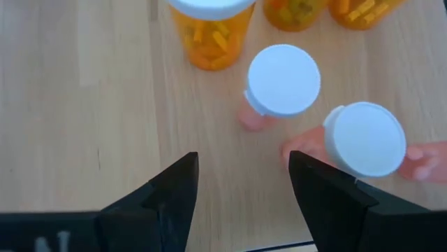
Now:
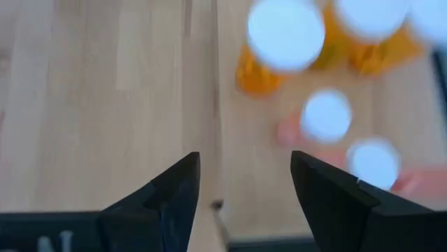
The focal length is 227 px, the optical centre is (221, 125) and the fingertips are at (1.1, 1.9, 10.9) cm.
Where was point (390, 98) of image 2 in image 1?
[389, 54]
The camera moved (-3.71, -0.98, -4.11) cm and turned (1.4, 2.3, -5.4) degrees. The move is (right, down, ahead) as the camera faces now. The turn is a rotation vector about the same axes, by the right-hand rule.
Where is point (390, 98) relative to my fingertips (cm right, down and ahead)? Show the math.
Same point in image 1: (389, 54)
Lens distortion: small
Without the rotation = (389, 54) rotated by (-1.4, -2.3, 5.4) degrees = (380, 77)
Disparity in y = 77 - 98 = -21 px
Pixels from centre = 77 - 125 = -48 px
Depth = (focal length * move down - pixels from centre * move ahead) / disparity = (227 * (-0.98) - (-48) * (-4.11)) / (-21) = (-222.46 - 197.28) / (-21) = -419.74 / (-21) = 20.0 cm
Right of the camera = (x - centre x) * depth / focal length = (390 - 221) * 20.0 / 227 = 14.9 cm
Down from the camera = (y - centre y) * depth / focal length = (98 - 125) * 20.0 / 227 = -2.4 cm
From the fingertips = (right, down, depth) - fingertips = (14.9, -2.4, 20.0) - (1.1, 1.9, 10.9) = (13.8, -4.3, 9.1) cm
Would closing now pinch that exact spot? no
